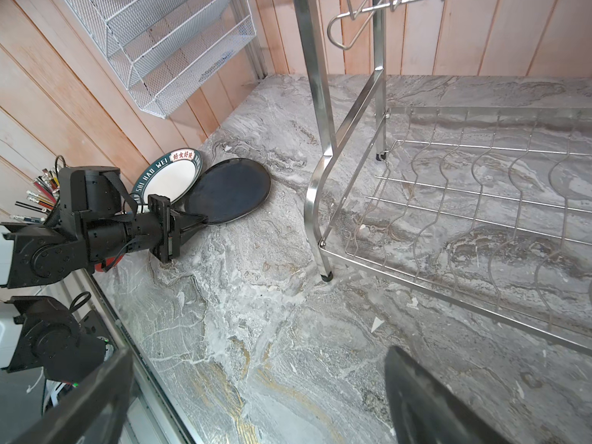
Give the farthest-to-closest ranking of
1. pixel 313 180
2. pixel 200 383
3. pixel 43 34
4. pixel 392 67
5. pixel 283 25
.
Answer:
pixel 283 25 > pixel 392 67 > pixel 43 34 > pixel 200 383 > pixel 313 180

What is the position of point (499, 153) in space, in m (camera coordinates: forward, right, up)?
(0.423, 0.291, 0.095)

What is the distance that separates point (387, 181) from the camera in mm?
444

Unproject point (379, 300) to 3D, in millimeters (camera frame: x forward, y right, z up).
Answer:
(343, 99, -91)

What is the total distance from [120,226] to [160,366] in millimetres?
200

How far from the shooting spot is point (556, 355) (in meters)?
0.285

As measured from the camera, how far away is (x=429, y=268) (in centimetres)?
35.2

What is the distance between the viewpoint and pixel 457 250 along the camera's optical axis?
0.357 meters

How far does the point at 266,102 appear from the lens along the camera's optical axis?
0.694 metres

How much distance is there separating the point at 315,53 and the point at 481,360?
1.038 feet

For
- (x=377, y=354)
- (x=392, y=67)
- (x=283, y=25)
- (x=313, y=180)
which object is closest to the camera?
(x=313, y=180)

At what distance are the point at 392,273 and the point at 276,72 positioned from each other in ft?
2.306

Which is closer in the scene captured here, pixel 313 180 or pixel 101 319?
pixel 313 180

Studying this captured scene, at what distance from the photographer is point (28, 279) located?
0.829ft

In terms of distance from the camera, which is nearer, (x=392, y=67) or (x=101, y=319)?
(x=101, y=319)

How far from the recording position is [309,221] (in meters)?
0.288

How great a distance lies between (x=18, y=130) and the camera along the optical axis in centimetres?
41.6

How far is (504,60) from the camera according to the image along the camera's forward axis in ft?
1.692

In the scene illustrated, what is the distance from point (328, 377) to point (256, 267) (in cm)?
17.3

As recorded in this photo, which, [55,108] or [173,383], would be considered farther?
[55,108]

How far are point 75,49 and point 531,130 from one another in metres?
0.803

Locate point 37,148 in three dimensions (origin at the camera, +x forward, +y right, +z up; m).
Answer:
(0.448, -0.526, 0.140)

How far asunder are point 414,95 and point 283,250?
39.6 centimetres
